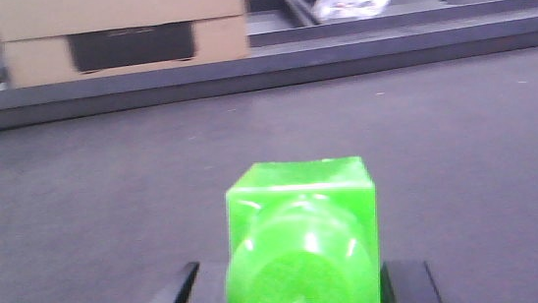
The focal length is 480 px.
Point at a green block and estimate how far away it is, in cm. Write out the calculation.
Location: (301, 237)
Edge pixels: (226, 288), (380, 283)
Span in pixels = √((380 − 226)² + (288 − 283)²) = 154 px
Physical span ≈ 3.1 cm
Distance from the camera = focal length × physical span ÷ span in pixels = 480 × 3.1 ÷ 154 = 9.7 cm
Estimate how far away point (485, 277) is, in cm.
57.1
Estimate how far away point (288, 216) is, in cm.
10.0
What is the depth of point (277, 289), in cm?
9.3
